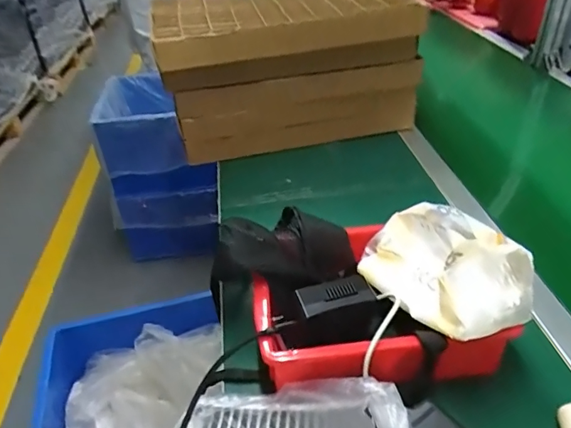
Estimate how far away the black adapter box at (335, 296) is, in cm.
43.5
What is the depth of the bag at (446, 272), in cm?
45.9
